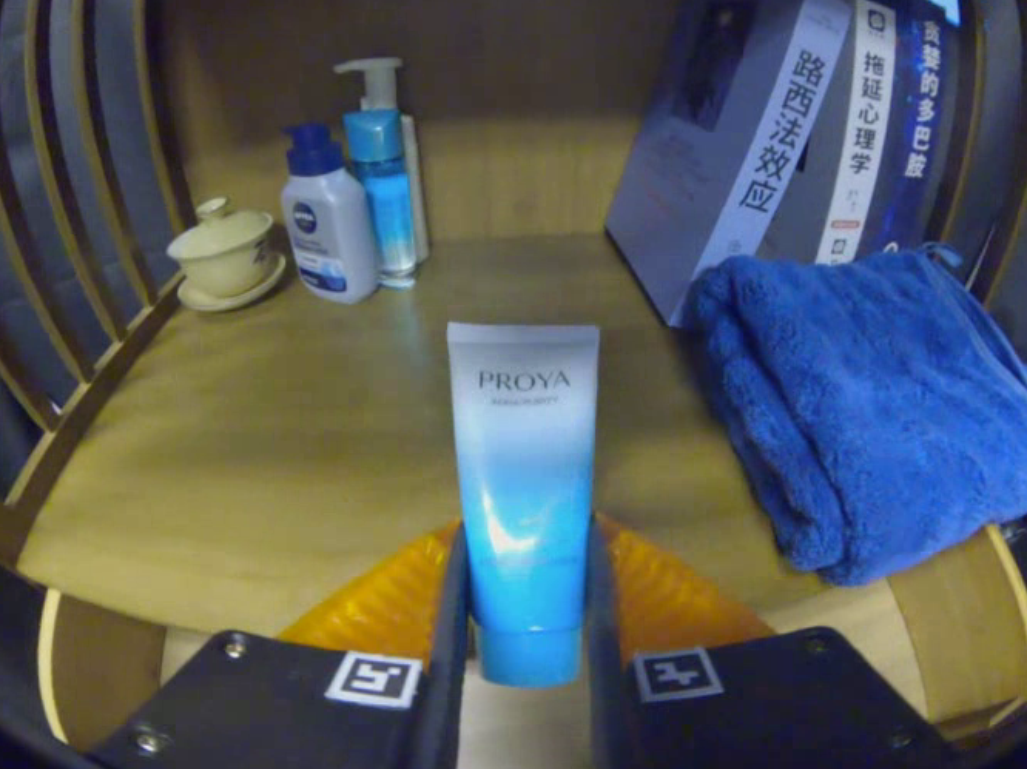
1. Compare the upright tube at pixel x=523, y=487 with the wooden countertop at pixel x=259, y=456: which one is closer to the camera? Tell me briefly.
That's the upright tube.
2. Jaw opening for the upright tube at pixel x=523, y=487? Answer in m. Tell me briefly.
Something like 0.034 m.
